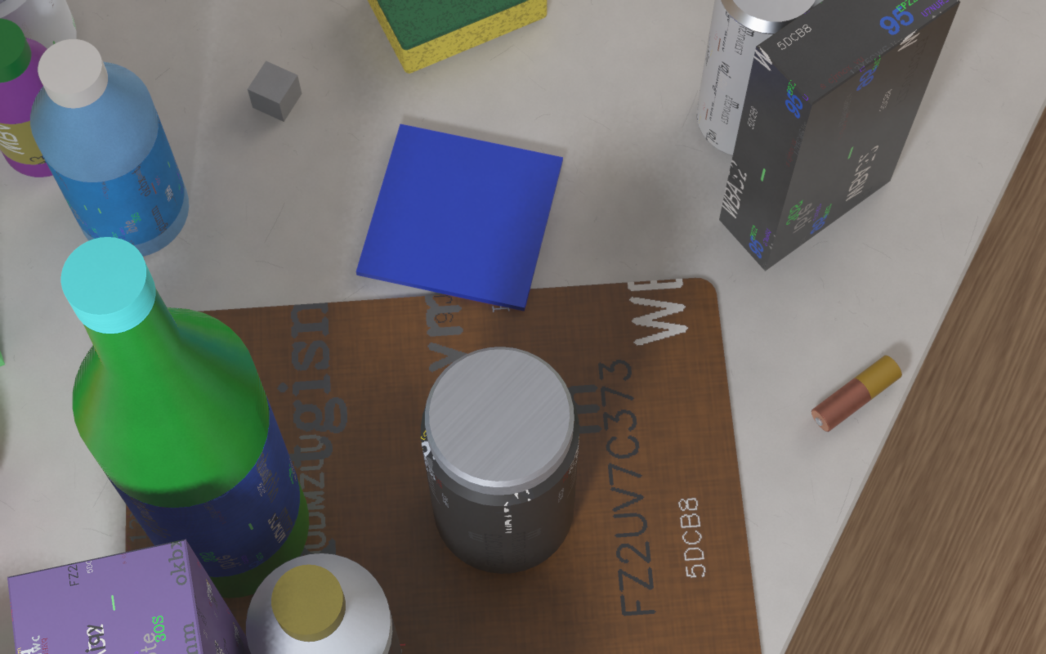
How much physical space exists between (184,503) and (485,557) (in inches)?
6.84

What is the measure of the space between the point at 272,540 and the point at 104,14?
356 mm

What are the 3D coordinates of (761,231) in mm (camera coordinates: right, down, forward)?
(124, -50, 940)

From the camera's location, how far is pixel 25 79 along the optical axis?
3.024ft

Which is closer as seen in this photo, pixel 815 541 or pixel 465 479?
pixel 465 479

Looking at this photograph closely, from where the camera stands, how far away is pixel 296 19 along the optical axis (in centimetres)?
103.2

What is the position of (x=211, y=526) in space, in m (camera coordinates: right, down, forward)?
(-0.136, 0.087, 0.788)

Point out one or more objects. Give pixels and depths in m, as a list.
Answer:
- tile [460, 217]: 0.973 m

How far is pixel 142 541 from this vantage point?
909mm

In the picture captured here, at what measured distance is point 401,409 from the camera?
0.935m

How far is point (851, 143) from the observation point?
34.94 inches

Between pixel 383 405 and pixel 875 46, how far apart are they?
0.310m

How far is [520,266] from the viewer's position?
3.156ft

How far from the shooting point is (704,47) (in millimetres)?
1023

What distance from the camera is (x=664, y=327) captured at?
953 millimetres

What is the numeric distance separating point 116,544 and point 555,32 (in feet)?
1.229

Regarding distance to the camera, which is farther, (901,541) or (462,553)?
(901,541)

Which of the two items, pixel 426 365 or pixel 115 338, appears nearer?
pixel 115 338
